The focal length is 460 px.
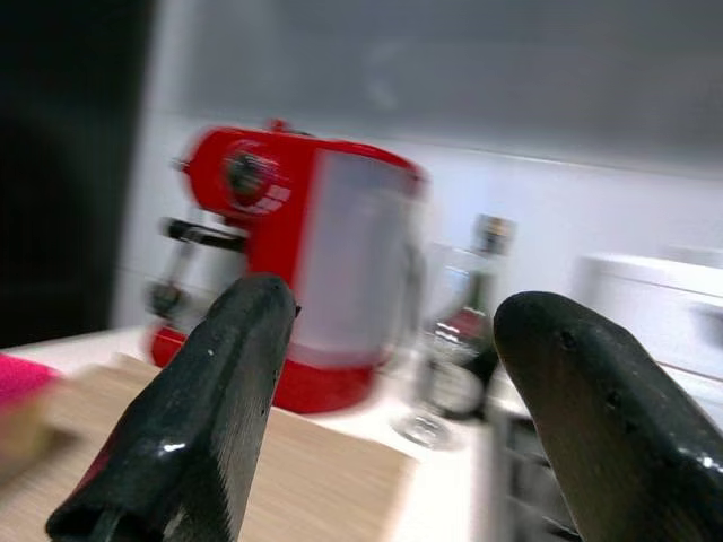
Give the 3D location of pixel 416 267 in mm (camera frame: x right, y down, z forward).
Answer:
(84, 2, 636)

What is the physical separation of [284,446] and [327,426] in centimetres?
7.4

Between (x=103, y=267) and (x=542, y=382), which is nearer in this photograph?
(x=542, y=382)

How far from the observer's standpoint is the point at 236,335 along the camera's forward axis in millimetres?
70

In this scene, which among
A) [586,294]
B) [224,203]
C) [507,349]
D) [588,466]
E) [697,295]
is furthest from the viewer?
[224,203]

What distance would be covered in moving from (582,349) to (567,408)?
11 millimetres

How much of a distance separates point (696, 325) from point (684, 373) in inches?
1.41

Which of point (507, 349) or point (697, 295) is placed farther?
point (697, 295)

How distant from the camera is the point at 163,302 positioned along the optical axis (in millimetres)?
564

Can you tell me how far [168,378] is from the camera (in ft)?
0.202

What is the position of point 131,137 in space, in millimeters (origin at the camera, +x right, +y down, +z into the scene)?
(-390, -223, 792)

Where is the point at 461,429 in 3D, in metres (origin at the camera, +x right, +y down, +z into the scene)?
(0.118, 0.183, 0.505)

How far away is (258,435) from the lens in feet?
0.263

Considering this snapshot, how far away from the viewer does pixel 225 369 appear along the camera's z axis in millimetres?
63

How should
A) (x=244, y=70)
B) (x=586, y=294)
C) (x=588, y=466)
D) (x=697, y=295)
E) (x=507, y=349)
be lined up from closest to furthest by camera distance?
(x=588, y=466) → (x=507, y=349) → (x=697, y=295) → (x=586, y=294) → (x=244, y=70)

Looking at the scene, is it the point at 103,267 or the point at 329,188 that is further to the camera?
the point at 103,267

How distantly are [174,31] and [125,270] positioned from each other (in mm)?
438

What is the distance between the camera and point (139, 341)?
1.977 ft

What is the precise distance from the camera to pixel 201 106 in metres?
0.795

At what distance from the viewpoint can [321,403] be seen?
46.9 cm

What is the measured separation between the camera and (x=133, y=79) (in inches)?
30.60

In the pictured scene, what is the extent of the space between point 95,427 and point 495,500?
31.4 centimetres

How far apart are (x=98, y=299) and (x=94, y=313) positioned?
0.080 ft
